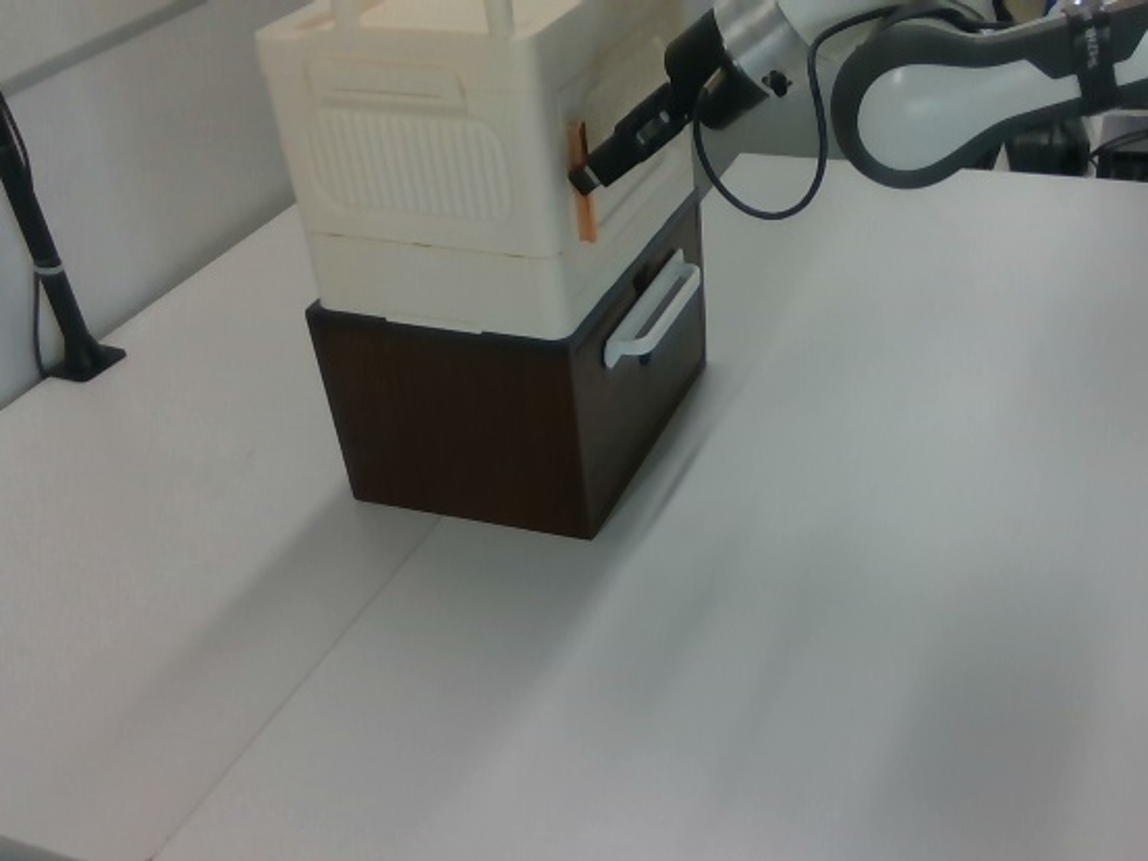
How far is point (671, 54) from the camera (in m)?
0.936
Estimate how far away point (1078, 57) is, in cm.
76.9
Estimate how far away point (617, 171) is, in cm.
97.0
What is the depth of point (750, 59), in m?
0.895
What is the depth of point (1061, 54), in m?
0.770
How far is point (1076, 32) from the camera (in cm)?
76.4
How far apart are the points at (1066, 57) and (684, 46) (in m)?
0.286
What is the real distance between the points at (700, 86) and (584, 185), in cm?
13.6
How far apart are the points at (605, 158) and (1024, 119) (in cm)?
32.7
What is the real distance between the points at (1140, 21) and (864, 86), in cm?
16.6
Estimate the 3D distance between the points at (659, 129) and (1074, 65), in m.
0.308
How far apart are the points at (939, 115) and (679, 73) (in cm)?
22.2
